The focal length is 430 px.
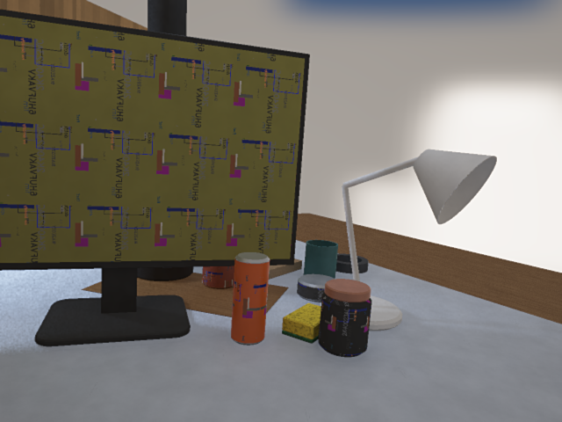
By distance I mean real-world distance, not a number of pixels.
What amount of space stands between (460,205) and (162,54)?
0.540 m

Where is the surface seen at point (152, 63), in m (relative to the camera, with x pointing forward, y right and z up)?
(0.659, -0.197, 0.226)

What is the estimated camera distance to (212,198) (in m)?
0.721

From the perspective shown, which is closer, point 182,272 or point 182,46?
point 182,46

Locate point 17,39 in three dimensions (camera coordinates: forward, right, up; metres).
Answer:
(0.601, -0.369, 0.240)

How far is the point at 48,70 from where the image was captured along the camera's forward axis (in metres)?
0.619

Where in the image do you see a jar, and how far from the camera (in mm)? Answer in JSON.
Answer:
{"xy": [345, 317], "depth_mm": 623}

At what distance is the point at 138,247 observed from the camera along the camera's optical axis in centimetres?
69.6

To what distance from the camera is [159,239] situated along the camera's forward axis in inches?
27.74

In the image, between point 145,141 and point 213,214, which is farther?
point 213,214

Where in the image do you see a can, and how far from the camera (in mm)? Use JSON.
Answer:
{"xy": [249, 298], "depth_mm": 638}

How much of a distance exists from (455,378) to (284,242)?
343 mm

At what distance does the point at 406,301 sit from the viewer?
2.949ft

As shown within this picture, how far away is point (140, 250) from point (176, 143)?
182 millimetres

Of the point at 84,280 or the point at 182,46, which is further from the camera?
the point at 84,280

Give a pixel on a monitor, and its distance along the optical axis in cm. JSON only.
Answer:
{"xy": [141, 163], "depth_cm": 67.8}

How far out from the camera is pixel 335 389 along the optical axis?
1.797 ft

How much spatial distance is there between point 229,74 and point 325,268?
1.650 feet

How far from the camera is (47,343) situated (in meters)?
0.602

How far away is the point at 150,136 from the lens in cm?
67.5
